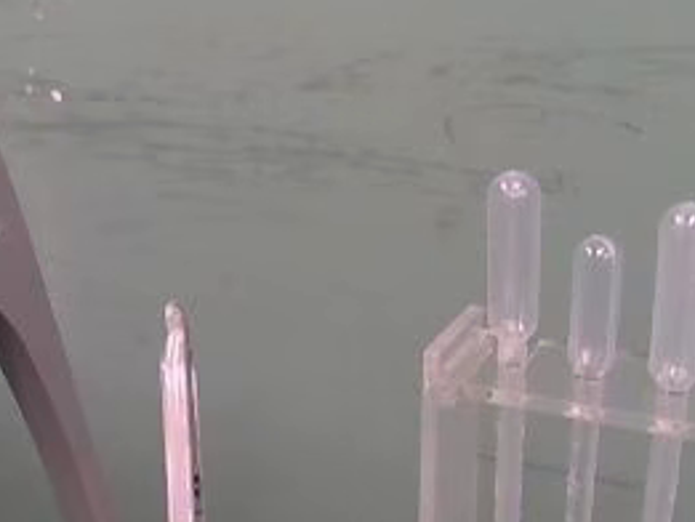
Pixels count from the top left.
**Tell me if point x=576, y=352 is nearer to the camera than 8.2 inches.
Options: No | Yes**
No

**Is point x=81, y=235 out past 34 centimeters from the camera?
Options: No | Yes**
Yes

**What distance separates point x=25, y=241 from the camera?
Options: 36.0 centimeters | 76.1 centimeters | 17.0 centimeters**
36.0 centimeters

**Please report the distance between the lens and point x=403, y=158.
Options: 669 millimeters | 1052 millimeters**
669 millimeters

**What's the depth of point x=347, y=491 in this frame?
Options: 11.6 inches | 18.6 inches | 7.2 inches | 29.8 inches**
29.8 inches

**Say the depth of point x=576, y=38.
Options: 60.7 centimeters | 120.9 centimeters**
60.7 centimeters

